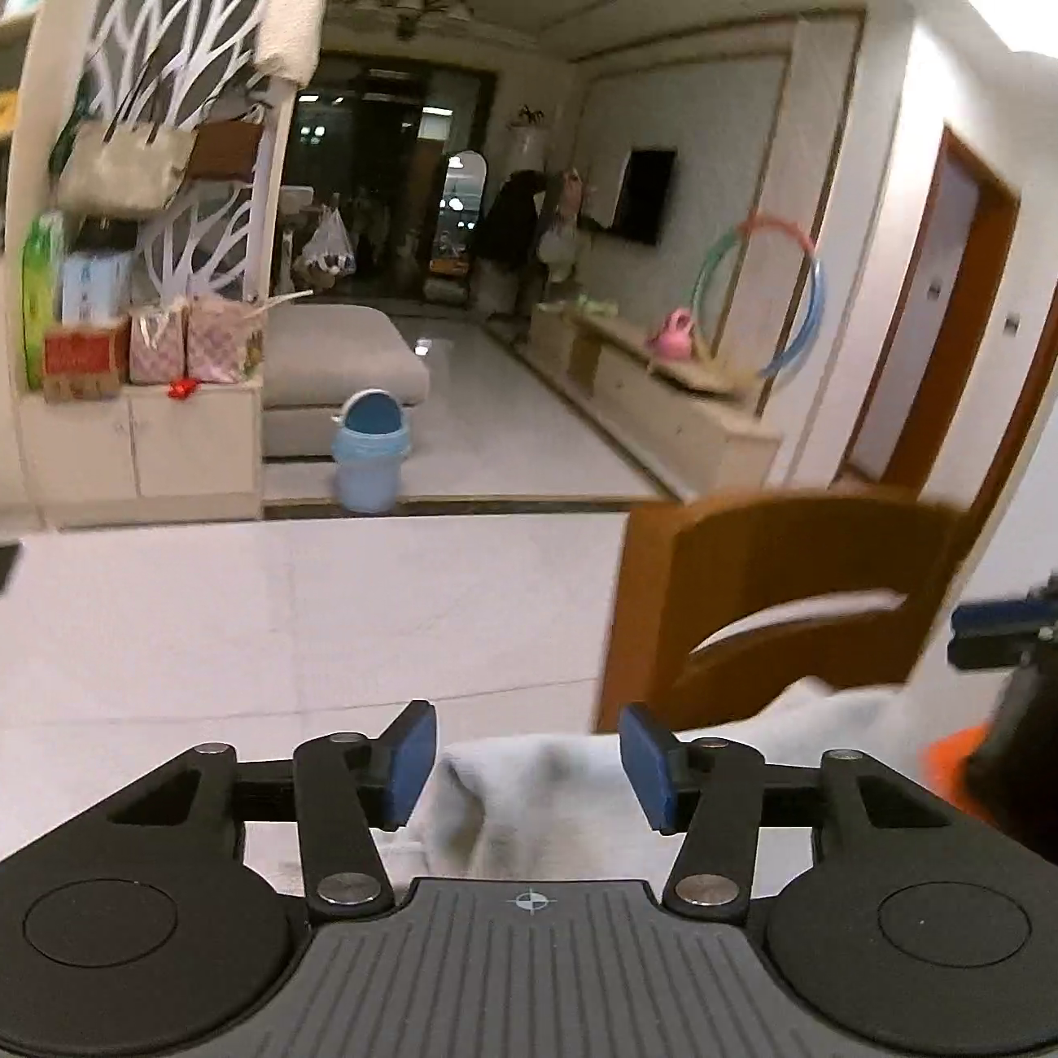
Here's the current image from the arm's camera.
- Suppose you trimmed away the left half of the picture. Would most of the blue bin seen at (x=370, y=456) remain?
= no
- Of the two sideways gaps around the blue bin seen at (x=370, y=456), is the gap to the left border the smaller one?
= yes
